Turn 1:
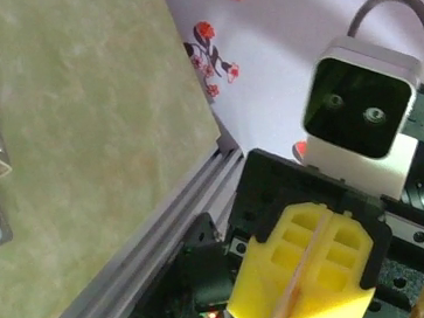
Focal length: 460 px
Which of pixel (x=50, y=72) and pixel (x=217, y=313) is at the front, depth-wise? Pixel (x=50, y=72).
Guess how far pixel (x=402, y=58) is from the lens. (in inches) 7 inches.
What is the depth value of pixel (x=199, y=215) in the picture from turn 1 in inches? 23 inches.
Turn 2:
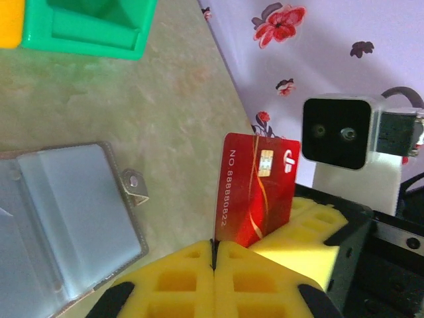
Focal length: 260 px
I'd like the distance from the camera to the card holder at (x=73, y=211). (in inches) 7 inches.
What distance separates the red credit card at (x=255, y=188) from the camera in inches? 4 inches.
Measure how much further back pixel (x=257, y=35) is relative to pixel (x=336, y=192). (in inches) 17 inches.
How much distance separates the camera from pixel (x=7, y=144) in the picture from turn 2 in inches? 6 inches.
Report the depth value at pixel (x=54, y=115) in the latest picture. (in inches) 8 inches.
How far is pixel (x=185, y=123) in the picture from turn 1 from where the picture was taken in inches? 24 inches.
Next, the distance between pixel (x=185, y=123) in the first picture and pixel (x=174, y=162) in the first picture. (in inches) 3 inches.
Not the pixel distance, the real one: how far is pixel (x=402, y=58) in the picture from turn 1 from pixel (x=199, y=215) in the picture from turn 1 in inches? 16 inches.
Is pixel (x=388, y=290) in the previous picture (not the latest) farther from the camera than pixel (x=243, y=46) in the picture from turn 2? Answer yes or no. No.
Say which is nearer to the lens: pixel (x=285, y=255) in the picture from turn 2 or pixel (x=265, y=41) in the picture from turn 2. Pixel (x=285, y=255) in the picture from turn 2.
